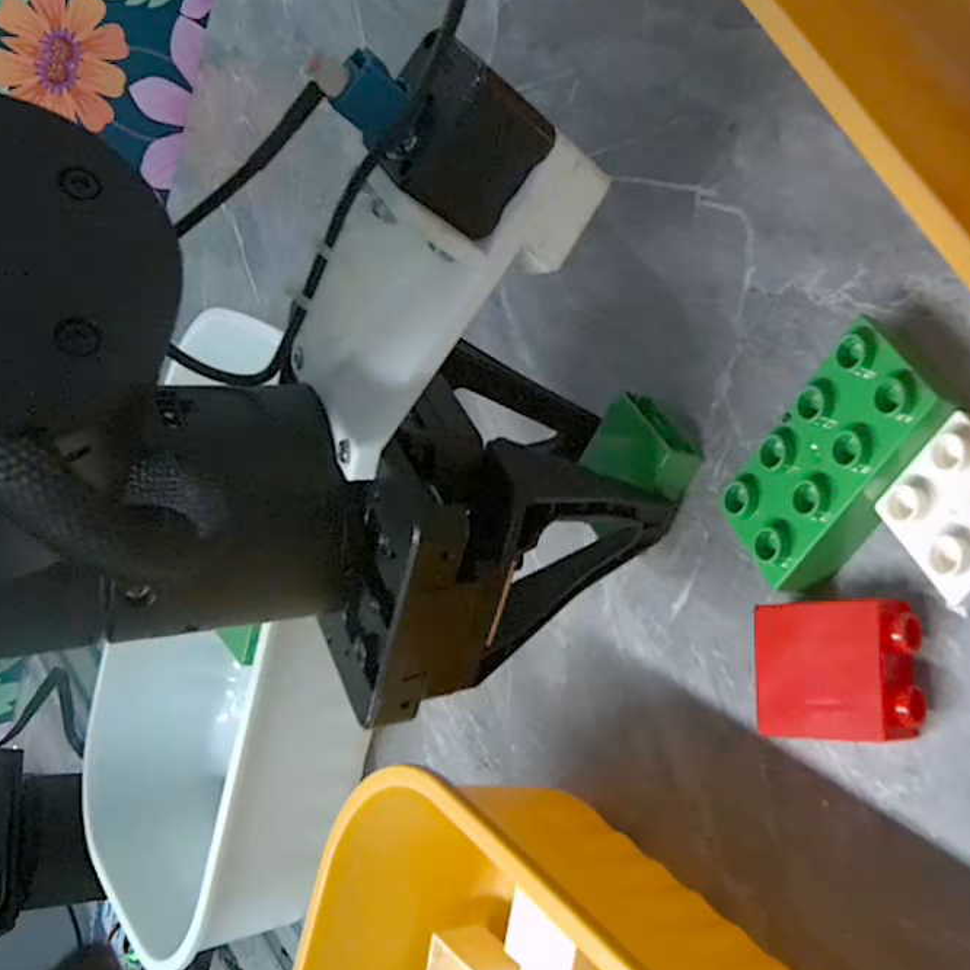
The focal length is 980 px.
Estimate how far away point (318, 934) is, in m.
0.307
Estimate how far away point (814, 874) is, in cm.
25.5
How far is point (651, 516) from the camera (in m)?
0.291
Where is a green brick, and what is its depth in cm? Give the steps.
Position in the image: (864, 415)
Endpoints: (757, 563), (913, 362)
Apparent size = sqrt((913 - 757)^2 + (563 - 362)^2) = 254 px
Physical size ≈ 6.3 cm
Distance from the camera = focal length * physical size / apparent size = 980 * 6.3 / 254 = 24.3 cm
